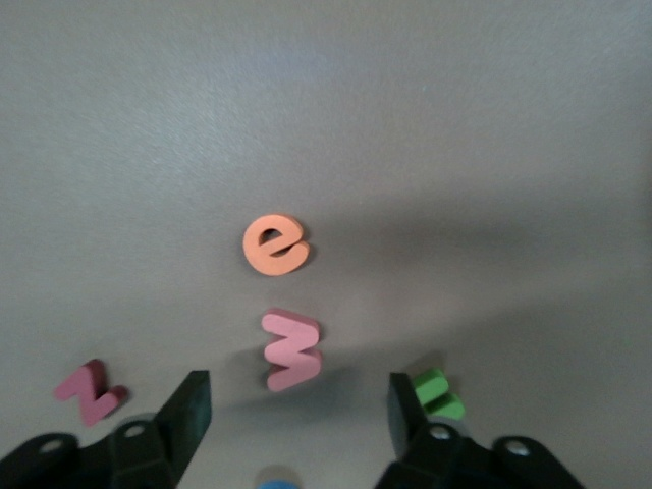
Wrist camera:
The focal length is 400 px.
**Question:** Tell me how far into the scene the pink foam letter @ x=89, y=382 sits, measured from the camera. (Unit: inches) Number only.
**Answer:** 6.9

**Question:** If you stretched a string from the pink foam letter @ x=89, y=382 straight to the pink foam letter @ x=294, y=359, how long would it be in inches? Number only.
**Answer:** 3.7

